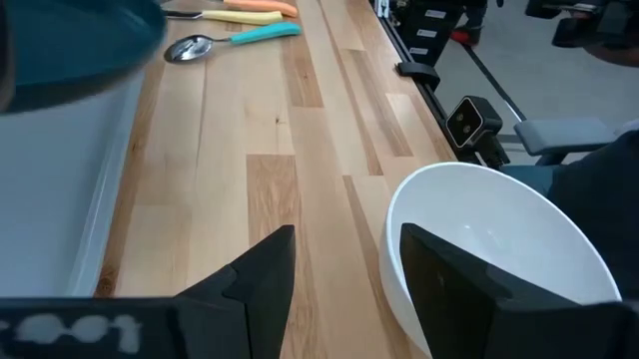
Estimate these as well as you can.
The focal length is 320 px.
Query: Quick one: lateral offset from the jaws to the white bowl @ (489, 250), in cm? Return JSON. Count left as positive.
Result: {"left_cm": -12.4}
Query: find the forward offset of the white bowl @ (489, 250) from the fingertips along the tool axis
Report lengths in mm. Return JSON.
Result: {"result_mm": 128}
